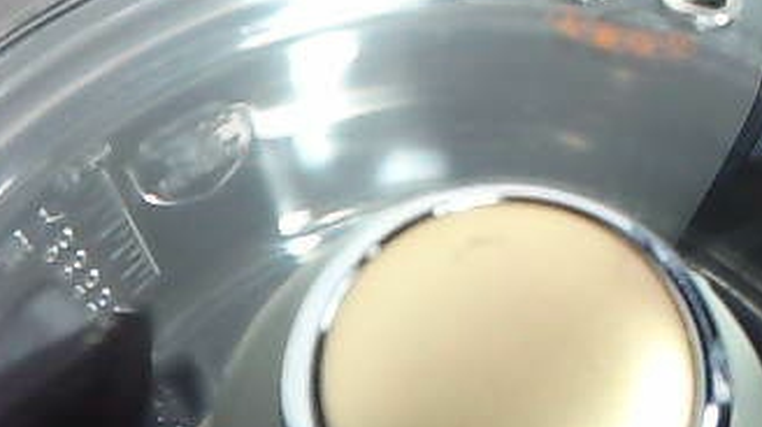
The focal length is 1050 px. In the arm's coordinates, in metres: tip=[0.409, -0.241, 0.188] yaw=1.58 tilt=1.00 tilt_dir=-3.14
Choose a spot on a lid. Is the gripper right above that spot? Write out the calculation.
Lid: at (298, 70)
Going straight down, the gripper lands at: (509, 332)
Offset right in the image ≈ -0.043 m
Offset up in the image ≈ 0.081 m
Image right, in the arm's axes = (cos(yaw), sin(yaw)) = (cos(1.58), sin(1.58)) = (-0.009, 1.000)
Image up, in the arm's axes = (-sin(yaw), cos(yaw)) = (-1.000, -0.009)
Move = offset right · image right + offset up · image up = -0.043 · (-0.009, 1.000) + 0.081 · (-1.000, -0.009) = (-0.081, -0.044) m
Target = tip + move = (0.409, -0.241) + (-0.081, -0.044) = (0.328, -0.285) m
Distance to move = √((-0.081)² + (-0.044)²) = 0.092 m
Lined up (within 0.02 m)? 0.092 ≥ 0.02, so no
